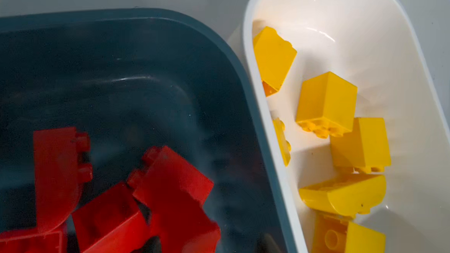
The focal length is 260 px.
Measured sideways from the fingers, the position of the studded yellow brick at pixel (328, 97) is 0.10 m right.
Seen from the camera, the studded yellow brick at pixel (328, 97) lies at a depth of 0.20 m.
